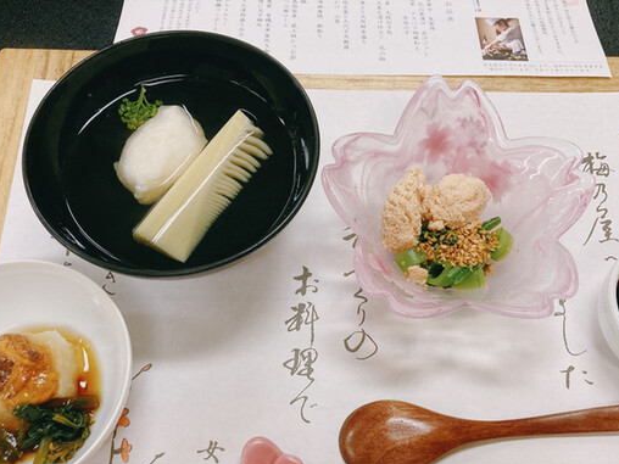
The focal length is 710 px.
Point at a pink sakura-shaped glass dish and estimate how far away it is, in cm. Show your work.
Pixel: (483, 155)
Opposite edges: (334, 145), (573, 260)
Size in pixels = √((573 − 334)² + (260 − 145)²) = 265 px
True size ≈ 12.6 cm
Depth = focal length × true size / size in pixels = 710 × 12.6 / 265 = 33.8 cm
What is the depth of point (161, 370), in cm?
32.9
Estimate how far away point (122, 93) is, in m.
0.352
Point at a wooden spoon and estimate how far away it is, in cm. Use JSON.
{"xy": [441, 435], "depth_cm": 31.2}
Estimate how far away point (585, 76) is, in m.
0.394
